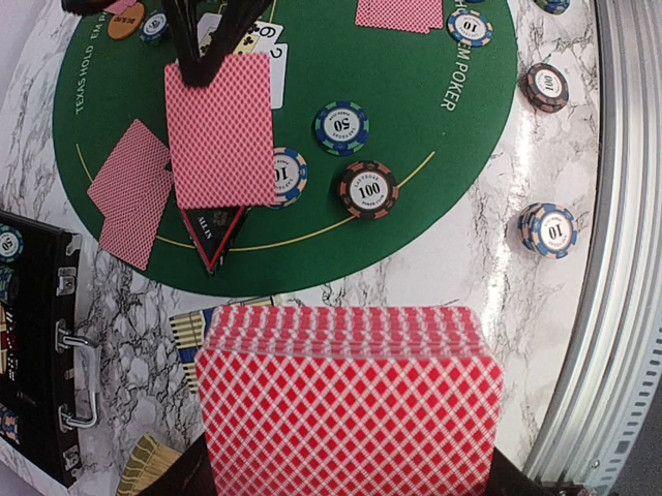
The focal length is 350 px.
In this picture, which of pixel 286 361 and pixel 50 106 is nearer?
pixel 286 361

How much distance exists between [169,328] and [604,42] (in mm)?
489

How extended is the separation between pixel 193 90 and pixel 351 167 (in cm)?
11.7

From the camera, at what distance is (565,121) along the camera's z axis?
0.238m

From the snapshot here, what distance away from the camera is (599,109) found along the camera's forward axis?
0.766 feet

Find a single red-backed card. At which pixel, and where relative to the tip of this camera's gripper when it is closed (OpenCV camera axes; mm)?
[220,132], offset (-65, -120, 83)

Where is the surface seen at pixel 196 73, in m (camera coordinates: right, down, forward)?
(-0.076, -0.097, 0.160)

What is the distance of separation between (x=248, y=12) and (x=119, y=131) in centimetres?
20.1

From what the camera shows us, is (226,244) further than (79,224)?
No

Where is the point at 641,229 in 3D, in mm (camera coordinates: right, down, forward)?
(277, -23, 233)

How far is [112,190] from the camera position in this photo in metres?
0.272

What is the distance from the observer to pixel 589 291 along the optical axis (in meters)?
0.240

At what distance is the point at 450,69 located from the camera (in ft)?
0.802

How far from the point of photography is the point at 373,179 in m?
0.235

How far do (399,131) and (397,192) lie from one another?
0.053 m

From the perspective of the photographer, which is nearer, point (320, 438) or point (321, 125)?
point (320, 438)

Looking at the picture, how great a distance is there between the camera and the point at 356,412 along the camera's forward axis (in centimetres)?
6.1

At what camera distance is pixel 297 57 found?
25.5 centimetres
